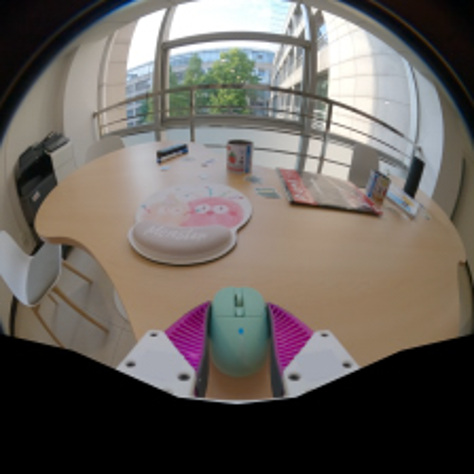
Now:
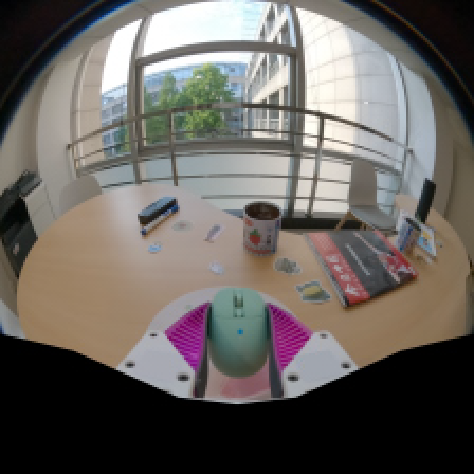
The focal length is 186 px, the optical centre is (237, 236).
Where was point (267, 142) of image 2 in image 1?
[280, 122]
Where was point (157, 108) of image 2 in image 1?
[181, 86]
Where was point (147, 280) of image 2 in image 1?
[155, 181]
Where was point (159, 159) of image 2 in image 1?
[180, 129]
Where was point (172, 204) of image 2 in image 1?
[183, 147]
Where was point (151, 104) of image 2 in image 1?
[176, 83]
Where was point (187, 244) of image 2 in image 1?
[188, 166]
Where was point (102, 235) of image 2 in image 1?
[127, 166]
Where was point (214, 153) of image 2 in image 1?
[230, 127]
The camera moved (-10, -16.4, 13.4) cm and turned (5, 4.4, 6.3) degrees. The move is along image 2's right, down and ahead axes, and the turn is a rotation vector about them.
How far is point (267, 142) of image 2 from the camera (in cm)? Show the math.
Same point in image 1: (280, 122)
Lens distortion: too large to triangulate
Depth by eye: about 149.8 cm
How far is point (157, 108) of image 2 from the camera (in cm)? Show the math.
Same point in image 1: (181, 86)
Lens distortion: too large to triangulate
Depth by eye: about 124.0 cm
